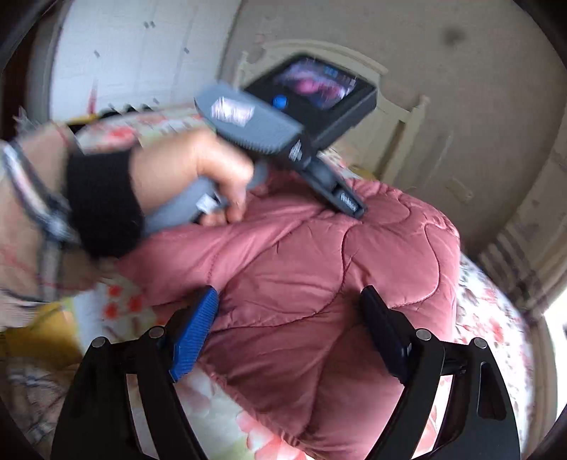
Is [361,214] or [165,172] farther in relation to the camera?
[361,214]

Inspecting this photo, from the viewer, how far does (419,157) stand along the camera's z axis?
3.070ft

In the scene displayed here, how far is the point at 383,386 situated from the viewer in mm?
72

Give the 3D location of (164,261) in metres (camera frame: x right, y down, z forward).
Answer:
(-0.069, 0.016, 0.112)

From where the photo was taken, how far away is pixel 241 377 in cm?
8.7

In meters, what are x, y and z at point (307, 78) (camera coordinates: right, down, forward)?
(0.016, -0.114, 0.130)

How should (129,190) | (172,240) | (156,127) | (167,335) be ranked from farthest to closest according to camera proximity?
1. (156,127)
2. (172,240)
3. (129,190)
4. (167,335)

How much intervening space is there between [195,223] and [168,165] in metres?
0.05

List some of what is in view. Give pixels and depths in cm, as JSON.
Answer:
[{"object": "jacket", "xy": [319, 255], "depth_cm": 13.7}]

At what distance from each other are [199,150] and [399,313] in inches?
5.00

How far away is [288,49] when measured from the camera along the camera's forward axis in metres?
1.12

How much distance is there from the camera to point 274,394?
0.262 ft

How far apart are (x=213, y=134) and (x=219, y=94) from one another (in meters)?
0.03

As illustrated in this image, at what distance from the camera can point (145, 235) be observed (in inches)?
4.55

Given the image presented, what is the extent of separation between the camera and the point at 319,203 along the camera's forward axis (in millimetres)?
176

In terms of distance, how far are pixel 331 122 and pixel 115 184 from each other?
131 millimetres

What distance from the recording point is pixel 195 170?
10.8cm

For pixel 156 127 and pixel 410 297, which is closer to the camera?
pixel 410 297
